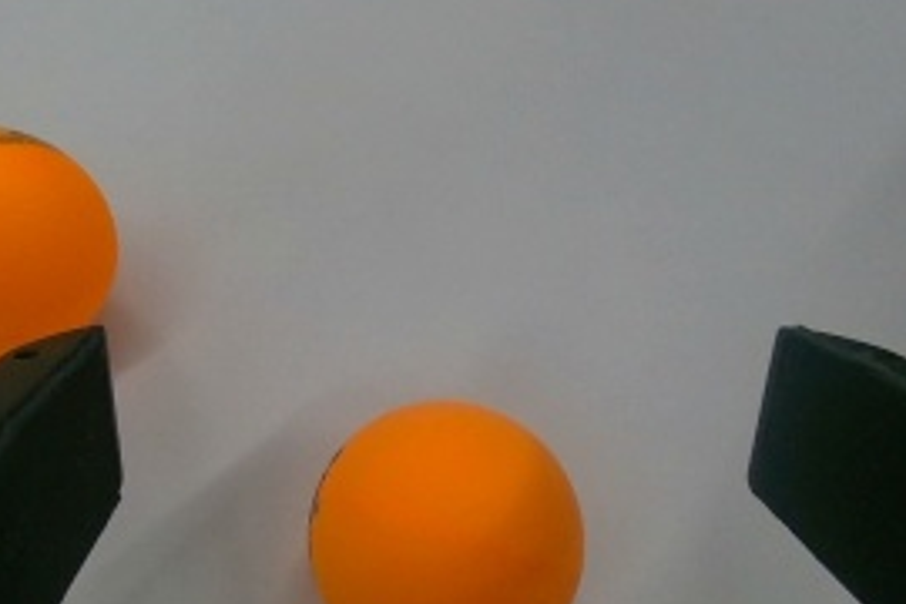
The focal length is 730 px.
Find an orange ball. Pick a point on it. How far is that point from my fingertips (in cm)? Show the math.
Where the fingertips would meet: at (424, 365), depth ≈ 11.2 cm
Orange ball: at (444, 521), depth ≈ 9.5 cm
Ahead = object depth - fingertip depth = 9.5 - 11.2 = -1.7 cm
Right of the fingertips ≈ 0.1 cm
Down from the fingertips ≈ 2.0 cm
Total distance = √(ahead² + right² + down²) = √((-1.7)² + 0.1² + 2.0²) = 2.6 cm
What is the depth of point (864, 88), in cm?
23.2
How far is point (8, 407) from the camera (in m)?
0.073
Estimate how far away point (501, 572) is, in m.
0.094
